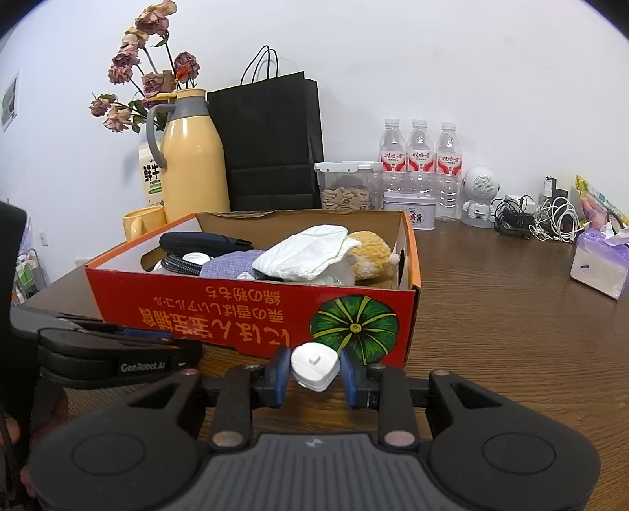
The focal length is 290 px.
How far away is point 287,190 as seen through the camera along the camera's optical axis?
59.4 centimetres

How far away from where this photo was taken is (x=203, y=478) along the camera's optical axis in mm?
43

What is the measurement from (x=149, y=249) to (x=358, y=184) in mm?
386

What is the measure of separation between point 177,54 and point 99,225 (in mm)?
727

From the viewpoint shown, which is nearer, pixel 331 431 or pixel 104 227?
pixel 331 431

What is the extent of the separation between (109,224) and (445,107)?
116.9 centimetres

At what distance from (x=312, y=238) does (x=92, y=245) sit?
1217mm

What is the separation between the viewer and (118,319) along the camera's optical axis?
264mm

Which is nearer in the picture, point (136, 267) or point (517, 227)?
point (136, 267)

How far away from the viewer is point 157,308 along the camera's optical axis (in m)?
0.23

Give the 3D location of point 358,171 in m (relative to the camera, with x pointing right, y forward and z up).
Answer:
(0.079, 0.510, 0.209)

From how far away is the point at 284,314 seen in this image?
0.648ft

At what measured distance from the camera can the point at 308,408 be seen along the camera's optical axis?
180 mm

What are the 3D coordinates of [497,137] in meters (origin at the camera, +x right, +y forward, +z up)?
(0.423, 0.522, 0.341)

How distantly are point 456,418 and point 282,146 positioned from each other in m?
0.60

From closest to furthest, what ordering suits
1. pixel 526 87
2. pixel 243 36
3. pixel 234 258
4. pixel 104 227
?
pixel 234 258 → pixel 526 87 → pixel 243 36 → pixel 104 227

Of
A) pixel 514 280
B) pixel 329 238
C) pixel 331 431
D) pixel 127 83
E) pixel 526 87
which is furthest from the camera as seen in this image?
pixel 127 83

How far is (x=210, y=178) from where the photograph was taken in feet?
1.69

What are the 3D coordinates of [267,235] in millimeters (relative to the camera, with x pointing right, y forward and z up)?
(-70, 427, 72)

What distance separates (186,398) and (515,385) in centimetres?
21.6

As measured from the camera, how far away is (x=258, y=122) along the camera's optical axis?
550 millimetres

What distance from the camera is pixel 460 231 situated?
0.53 m

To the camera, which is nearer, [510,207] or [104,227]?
[510,207]
